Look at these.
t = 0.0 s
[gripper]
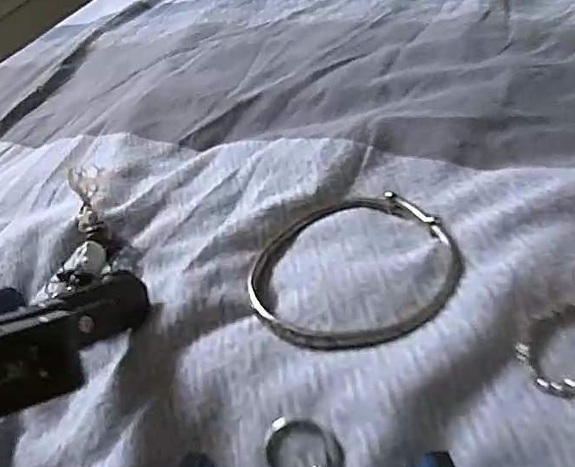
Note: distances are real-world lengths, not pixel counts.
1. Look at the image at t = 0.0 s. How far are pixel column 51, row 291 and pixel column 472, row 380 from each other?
approximately 0.172 meters
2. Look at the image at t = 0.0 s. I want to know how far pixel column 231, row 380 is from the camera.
approximately 0.153 meters
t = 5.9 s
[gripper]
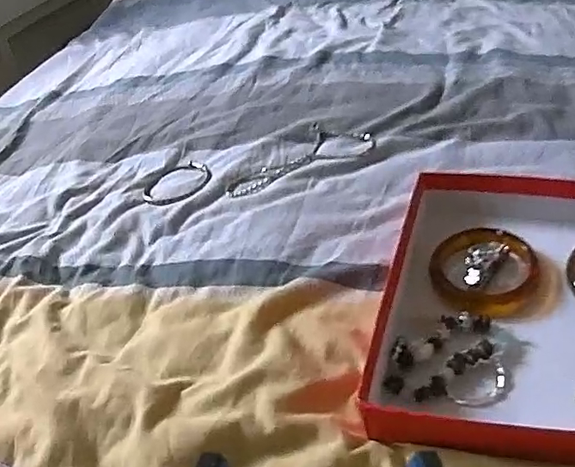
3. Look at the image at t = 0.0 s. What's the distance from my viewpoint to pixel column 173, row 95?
approximately 0.326 meters
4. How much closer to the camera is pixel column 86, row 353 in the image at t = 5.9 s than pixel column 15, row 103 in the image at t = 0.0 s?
0.096 meters
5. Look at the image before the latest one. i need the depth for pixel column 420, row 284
approximately 0.158 meters
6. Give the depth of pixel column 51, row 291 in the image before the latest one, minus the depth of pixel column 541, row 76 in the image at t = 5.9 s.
-0.355 meters
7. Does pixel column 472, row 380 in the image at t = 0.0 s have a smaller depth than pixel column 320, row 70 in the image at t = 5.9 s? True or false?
true
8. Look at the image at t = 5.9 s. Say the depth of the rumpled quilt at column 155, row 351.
approximately 0.342 meters
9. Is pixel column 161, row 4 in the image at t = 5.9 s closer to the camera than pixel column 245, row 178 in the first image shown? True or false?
false
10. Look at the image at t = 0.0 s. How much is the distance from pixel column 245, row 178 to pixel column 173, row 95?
approximately 0.128 meters
